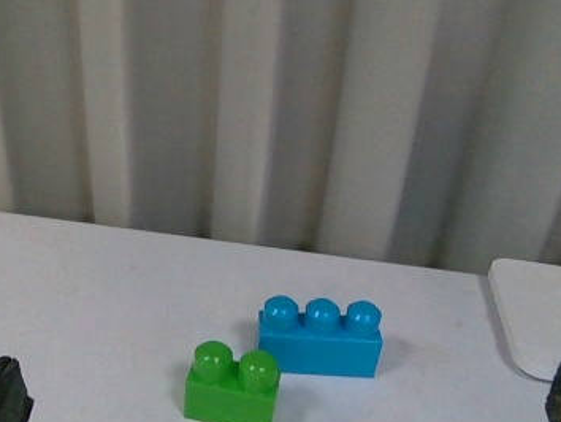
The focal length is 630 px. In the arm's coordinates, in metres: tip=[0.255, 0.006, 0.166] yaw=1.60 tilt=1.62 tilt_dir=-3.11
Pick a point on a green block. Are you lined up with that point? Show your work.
Green block: at (233, 387)
Where the gripper would land if lowered straight down: below the picture
Gap right in the picture ≈ 0.005 m
Gap up in the picture ≈ 0.267 m
Picture right, in the arm's axes = (cos(yaw), sin(yaw)) = (cos(1.60), sin(1.60)) = (-0.029, 1.000)
Picture up, in the arm's axes = (-sin(yaw), cos(yaw)) = (-1.000, -0.029)
Move = gap right × picture right + gap up × picture up = 0.005 × (-0.029, 1.000) + 0.267 × (-1.000, -0.029) = (-0.267, -0.003) m
Target = tip + move = (0.255, 0.006) + (-0.267, -0.003) = (-0.012, 0.003) m
Length of the move = √((-0.267)² + (-0.003)²) = 0.267 m
Lined up (within 0.02 m)? 0.267 ≥ 0.02, so no
